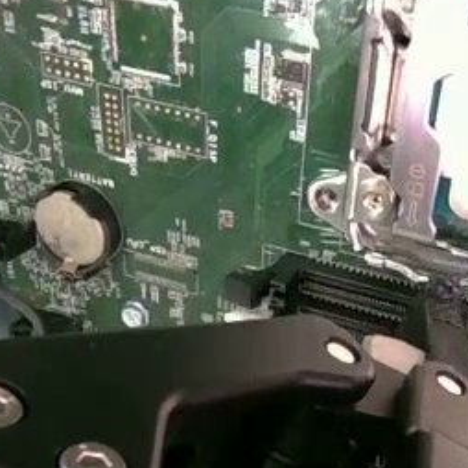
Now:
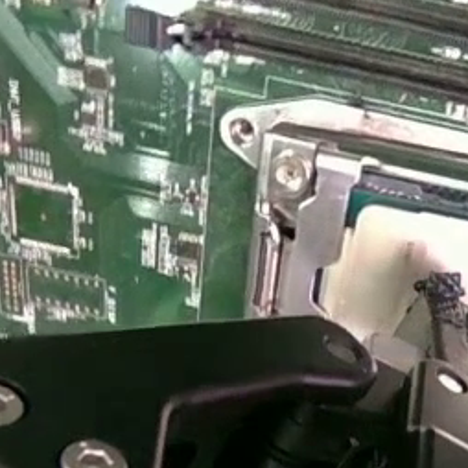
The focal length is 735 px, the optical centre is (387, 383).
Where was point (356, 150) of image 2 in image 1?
out of view
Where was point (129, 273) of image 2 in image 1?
[231, 102]
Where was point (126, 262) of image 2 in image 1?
[228, 89]
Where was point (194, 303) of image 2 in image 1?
[299, 136]
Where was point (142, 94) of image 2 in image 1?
out of view
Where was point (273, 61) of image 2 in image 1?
out of view
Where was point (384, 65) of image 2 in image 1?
out of view
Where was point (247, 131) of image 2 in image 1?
out of view
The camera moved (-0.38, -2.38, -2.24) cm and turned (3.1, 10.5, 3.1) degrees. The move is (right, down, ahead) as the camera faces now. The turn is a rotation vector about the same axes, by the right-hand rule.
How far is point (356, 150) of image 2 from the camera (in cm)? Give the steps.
In image 1: out of view, so can't triangulate
Estimated depth ≈ 15.2 cm
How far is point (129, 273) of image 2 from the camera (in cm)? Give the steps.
In image 1: (231, 102)
Lens distortion: small
Corrected for the turn = (231, 102) rotated by (-3.1, -10.5, -3.1) degrees = (73, 144)
Disparity in y = 144 - 273 = -129 px
Pixels from centre = 144 - 383 = -239 px
Depth = (focal length · move down - pixels from centre · move ahead) / disparity = (735 · (-2.38) - (-239) · (-2.24)) / (-129) = (-1749.3 - 535.36) / (-129) = -2284.66 / (-129) = 17.7 cm
